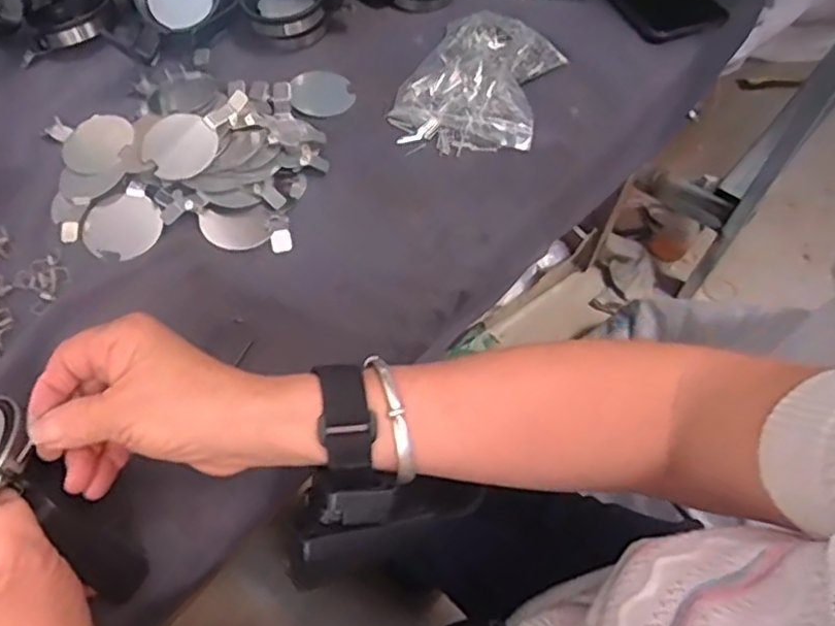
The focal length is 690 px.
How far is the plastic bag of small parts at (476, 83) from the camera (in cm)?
54.4
